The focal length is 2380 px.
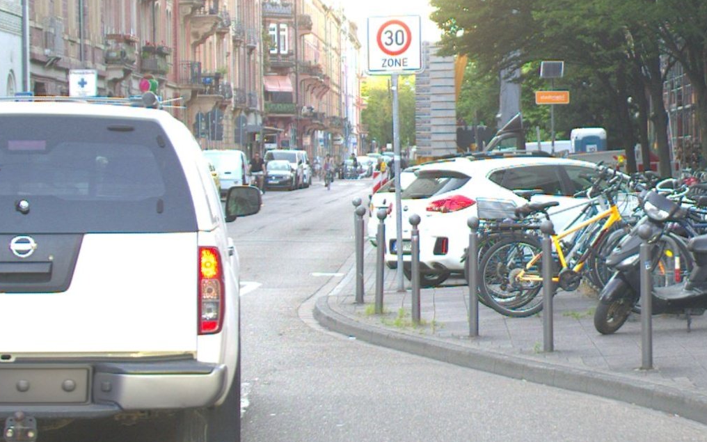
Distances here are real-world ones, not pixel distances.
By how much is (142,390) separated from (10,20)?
161 feet

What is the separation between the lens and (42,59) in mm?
62822

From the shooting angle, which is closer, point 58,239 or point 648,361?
point 58,239

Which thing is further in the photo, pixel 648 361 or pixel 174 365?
pixel 648 361

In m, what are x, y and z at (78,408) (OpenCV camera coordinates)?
(-1.15, 0.78, 10.06)

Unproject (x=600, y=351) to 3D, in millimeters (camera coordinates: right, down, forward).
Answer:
(1793, 944, 17257)

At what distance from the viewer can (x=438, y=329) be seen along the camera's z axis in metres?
19.6

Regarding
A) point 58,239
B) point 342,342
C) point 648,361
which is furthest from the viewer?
point 342,342

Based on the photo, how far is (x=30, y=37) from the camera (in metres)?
61.2

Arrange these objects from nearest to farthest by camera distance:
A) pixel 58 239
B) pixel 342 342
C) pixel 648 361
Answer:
pixel 58 239 < pixel 648 361 < pixel 342 342

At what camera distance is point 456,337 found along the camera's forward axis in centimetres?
1887

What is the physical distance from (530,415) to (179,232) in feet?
15.2

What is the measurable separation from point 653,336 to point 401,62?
300 inches

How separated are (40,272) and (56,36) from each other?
5469 centimetres

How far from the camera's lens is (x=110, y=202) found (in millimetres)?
11552

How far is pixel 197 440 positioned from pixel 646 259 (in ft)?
26.2

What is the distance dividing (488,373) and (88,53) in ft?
178

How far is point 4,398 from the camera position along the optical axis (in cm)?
1009

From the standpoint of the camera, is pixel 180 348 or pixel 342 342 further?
pixel 342 342

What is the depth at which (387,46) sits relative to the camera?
2481 cm

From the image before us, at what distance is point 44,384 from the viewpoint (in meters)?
9.99

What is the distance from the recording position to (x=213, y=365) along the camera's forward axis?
10.2 metres

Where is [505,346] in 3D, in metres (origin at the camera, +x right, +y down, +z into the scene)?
(1.15, 0.94, 18.04)
